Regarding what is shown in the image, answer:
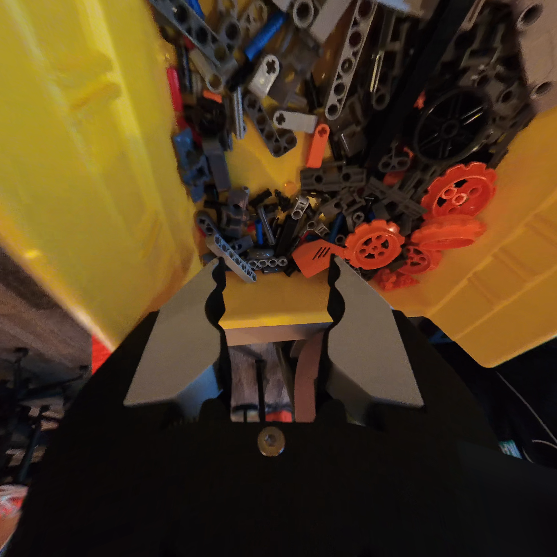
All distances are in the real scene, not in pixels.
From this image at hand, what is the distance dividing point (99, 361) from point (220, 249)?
133.5cm

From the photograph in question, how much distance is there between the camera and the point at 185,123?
11.5cm

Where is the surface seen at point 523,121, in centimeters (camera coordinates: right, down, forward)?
(12.4, -8.0, 11.8)

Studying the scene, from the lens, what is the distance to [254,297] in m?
0.18

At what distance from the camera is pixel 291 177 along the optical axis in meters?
0.15

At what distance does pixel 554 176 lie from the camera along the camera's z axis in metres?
0.12

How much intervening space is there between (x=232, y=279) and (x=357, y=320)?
0.12m

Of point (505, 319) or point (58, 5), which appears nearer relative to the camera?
point (58, 5)

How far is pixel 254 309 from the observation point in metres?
0.18

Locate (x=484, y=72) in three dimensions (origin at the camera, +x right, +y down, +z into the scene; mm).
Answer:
(92, -92, 104)

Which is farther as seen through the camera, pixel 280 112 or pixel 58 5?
pixel 280 112

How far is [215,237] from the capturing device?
0.504 ft

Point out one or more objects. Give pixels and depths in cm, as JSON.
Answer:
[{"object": "black wheel", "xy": [452, 126], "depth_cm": 10.6}, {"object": "yellow bin", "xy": [90, 150], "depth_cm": 5.9}, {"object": "orange panel", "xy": [313, 256], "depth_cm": 17.6}]

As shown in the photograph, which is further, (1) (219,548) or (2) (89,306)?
(2) (89,306)

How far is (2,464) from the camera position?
1.32m

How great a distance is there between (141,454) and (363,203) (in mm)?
157

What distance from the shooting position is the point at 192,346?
0.251 feet

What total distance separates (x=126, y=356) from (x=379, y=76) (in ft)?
0.50
